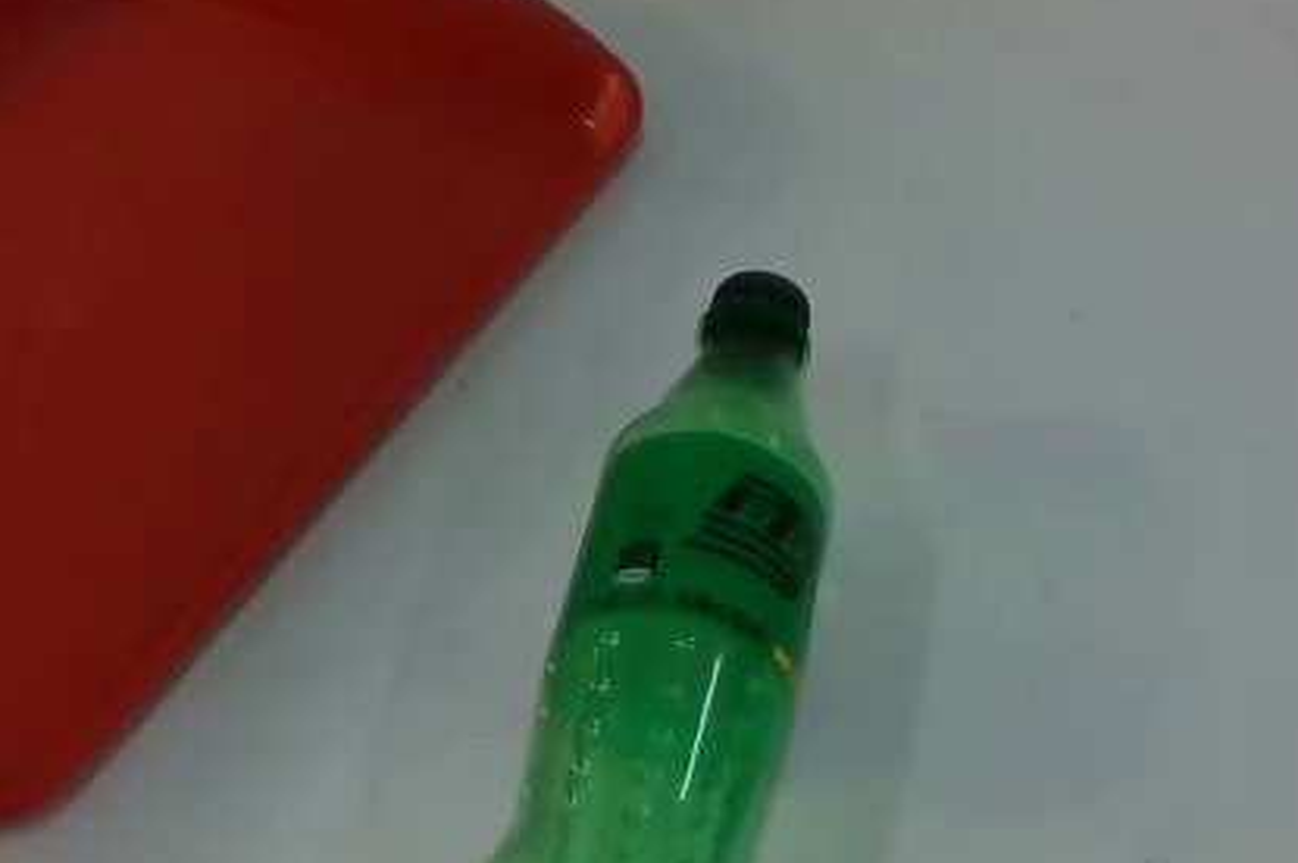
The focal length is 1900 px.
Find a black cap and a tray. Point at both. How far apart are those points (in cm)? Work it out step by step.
Black cap: pixel (758, 304), depth ≈ 53.0 cm
Tray: pixel (20, 345), depth ≈ 59.0 cm
Difference in the image plane ≈ 22.2 cm
Depth difference = 59.0 − 53.0 = 6.0 cm
Distance = √(difference in the image plane² + depth difference²) = √(22.2² + 6.0²) = 23.0 cm
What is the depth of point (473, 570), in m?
0.527
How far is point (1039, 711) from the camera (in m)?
0.487
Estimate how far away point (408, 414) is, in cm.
56.8
